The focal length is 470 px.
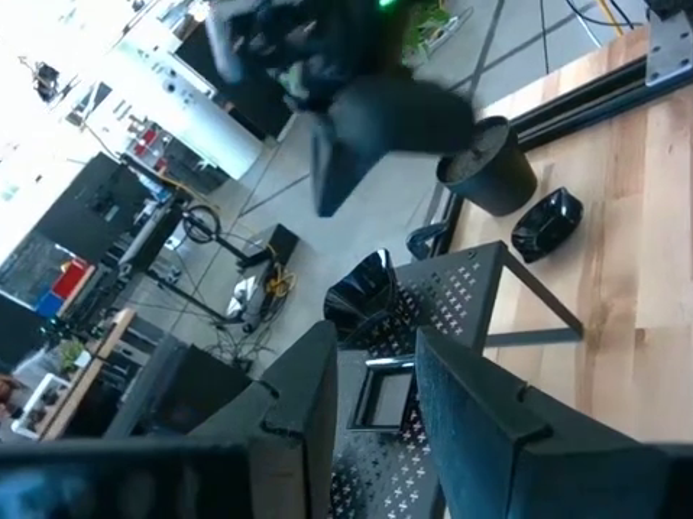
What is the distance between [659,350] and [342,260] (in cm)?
259.5

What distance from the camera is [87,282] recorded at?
340.0 centimetres

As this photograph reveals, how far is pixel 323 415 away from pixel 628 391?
416mm

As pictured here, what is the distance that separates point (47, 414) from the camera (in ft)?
8.373

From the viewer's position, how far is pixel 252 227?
15.572ft

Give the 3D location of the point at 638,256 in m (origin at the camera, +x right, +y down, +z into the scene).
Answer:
(0.291, -0.003, 0.470)

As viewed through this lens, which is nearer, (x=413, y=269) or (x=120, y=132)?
(x=413, y=269)

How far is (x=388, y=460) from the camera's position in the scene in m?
0.353

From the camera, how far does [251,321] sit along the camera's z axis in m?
3.342

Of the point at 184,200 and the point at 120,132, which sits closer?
the point at 184,200

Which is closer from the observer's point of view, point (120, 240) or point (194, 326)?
point (120, 240)

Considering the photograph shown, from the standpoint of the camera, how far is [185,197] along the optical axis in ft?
10.857

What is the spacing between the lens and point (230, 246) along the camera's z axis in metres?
3.707

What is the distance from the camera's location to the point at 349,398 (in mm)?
432

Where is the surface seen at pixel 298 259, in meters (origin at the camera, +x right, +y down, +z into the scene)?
(-0.368, 0.001, 3.582)

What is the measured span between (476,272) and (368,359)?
130 millimetres

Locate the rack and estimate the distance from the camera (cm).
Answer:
[449, 288], 41.7 cm

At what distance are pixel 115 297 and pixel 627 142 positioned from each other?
132.43 inches
